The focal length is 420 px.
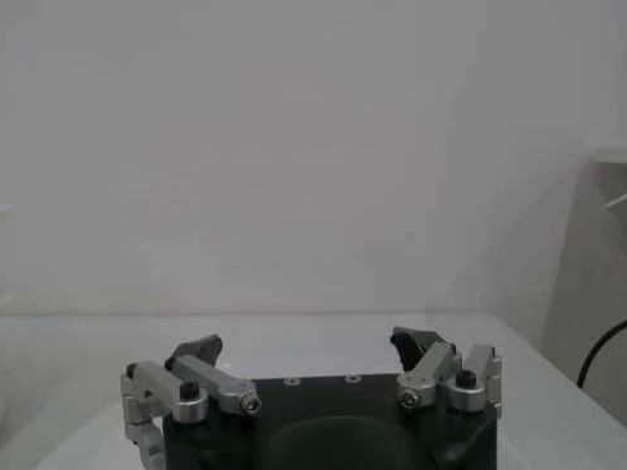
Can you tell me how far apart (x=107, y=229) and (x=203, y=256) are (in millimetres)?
136

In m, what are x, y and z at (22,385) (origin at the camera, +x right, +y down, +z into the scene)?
(-0.295, 0.152, 0.400)

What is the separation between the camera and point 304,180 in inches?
21.41

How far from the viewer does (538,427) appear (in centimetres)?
34.7

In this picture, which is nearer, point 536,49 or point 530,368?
point 530,368

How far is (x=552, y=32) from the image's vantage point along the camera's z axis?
50.6 centimetres

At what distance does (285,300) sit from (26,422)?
32.7 centimetres

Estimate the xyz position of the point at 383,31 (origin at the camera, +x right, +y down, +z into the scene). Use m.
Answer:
(0.081, -0.238, 0.502)

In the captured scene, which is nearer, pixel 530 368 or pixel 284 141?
pixel 530 368

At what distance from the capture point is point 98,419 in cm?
31.6

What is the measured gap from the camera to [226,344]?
19.38 inches

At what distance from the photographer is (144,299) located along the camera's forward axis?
0.581m

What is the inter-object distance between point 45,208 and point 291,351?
1.271 feet

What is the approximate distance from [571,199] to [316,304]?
355mm

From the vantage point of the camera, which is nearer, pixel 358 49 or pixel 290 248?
pixel 358 49

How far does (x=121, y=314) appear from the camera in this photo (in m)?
0.585

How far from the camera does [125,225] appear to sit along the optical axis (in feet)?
1.823

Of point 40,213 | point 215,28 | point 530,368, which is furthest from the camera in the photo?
point 40,213

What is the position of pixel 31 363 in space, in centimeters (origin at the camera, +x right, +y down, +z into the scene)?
(-31.6, 14.4, 44.5)

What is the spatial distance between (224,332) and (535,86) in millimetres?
483

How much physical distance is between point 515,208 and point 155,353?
479mm

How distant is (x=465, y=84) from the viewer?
518mm

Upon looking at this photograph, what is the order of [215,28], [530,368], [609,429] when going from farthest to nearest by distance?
[215,28] > [530,368] > [609,429]
